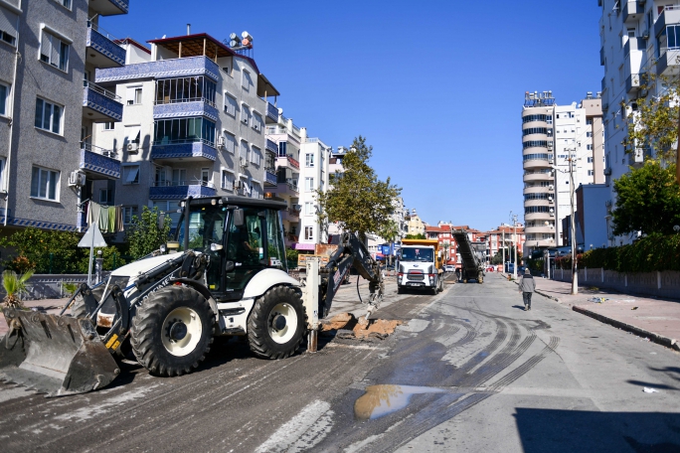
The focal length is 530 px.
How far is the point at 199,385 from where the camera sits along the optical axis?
7148 millimetres

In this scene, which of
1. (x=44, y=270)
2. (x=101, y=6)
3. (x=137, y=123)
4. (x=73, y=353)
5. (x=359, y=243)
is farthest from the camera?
(x=137, y=123)

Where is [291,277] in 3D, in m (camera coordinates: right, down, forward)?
(-0.92, 0.97, 10.09)

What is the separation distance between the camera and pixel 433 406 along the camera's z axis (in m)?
6.40

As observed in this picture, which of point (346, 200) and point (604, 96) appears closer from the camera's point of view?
point (346, 200)

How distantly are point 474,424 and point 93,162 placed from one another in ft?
79.5

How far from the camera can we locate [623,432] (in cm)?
545

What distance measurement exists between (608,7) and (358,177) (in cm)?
2927

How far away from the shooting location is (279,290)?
361 inches

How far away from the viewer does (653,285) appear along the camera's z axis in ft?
89.4

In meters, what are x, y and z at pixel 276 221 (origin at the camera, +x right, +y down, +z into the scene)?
(-1.18, -0.10, 9.86)

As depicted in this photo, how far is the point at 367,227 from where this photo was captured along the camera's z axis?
139 ft

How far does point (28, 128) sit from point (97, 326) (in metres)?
17.7

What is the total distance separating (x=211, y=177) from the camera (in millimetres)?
38668

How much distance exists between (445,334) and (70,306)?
8565 millimetres

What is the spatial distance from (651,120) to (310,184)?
47.9m

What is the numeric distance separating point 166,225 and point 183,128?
29.9m

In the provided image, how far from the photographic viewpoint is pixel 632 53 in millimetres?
40836

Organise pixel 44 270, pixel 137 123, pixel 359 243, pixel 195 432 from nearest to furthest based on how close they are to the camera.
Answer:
pixel 195 432, pixel 359 243, pixel 44 270, pixel 137 123

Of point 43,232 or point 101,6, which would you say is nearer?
point 43,232

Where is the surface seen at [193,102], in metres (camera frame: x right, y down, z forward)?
(-10.10, -8.53, 36.49)

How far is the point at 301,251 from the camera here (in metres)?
61.0

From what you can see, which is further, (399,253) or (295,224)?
(295,224)
